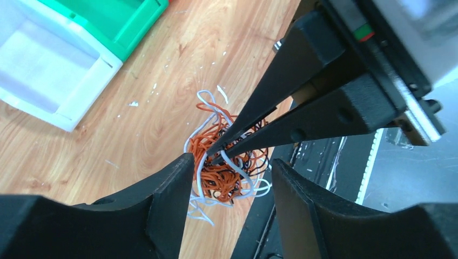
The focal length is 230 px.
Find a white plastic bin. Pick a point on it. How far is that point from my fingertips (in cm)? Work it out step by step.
Where the fingertips would meet: at (232, 160), depth ≈ 14.9 cm
White plastic bin: at (59, 67), depth ≈ 34.5 cm
Forward = object depth − fingertip depth = 34.5 − 14.9 = 19.6 cm
Right of the fingertips ≈ -25.9 cm
Down from the fingertips ≈ -11.6 cm
Distance = √(forward² + right² + down²) = √(19.6² + (-25.9)² + (-11.6)²) = 34.5 cm
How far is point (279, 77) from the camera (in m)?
0.113
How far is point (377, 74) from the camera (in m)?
0.086
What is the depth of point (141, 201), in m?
0.073
